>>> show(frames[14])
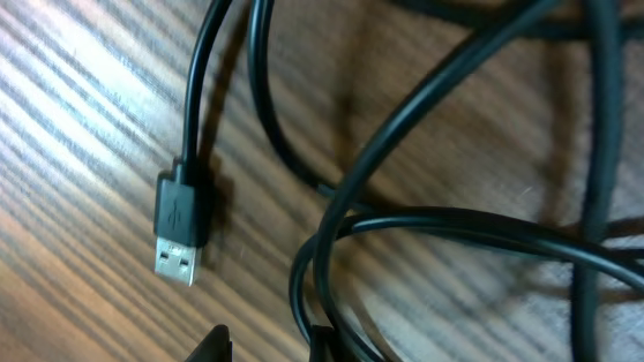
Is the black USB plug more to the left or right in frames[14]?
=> left
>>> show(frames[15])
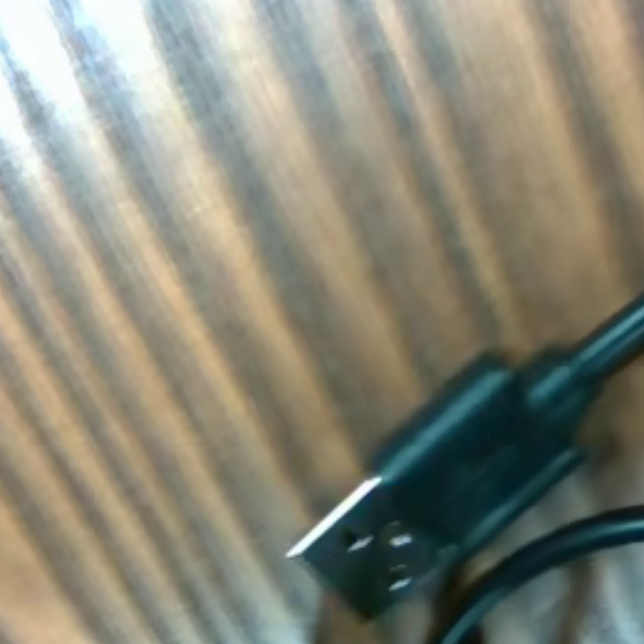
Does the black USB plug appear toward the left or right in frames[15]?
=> right
